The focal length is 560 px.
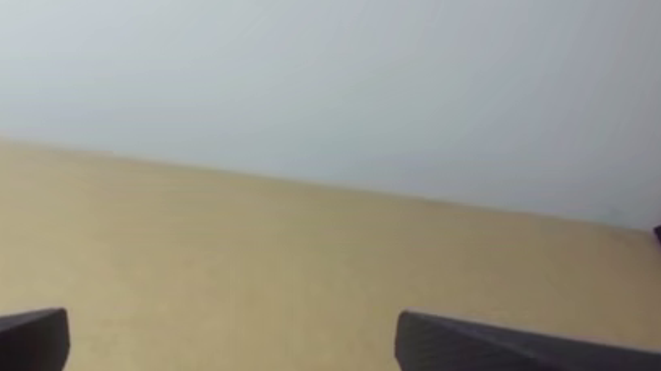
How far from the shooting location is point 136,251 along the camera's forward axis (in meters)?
0.372

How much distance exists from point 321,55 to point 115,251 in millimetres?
384

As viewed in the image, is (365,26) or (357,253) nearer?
(357,253)

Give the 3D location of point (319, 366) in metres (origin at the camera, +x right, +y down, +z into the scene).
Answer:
(-0.004, 0.105, 0.314)

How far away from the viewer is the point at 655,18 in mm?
735

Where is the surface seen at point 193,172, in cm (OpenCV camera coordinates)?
(-13.3, -1.3, 53.6)

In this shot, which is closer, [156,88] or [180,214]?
[180,214]

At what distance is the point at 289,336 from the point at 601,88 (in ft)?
2.139

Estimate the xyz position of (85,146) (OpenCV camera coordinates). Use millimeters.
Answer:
(-296, -48, 631)

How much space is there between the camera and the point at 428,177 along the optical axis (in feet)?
2.470

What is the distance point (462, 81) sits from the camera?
71.3 cm

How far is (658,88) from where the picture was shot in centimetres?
78.1

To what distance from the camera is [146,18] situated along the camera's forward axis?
1.952ft

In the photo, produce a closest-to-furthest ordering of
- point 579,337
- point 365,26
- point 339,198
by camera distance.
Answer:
point 579,337
point 339,198
point 365,26

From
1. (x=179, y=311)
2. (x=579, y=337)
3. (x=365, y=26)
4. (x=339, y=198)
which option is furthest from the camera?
(x=365, y=26)

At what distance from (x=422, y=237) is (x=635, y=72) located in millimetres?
501

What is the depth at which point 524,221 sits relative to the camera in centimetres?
66.4

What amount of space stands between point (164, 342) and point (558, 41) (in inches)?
25.95

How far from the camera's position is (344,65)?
0.670 metres

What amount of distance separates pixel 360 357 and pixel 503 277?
216mm

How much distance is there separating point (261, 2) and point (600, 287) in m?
0.489

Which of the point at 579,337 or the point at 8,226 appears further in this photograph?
the point at 579,337

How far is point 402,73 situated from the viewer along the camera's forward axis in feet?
2.266
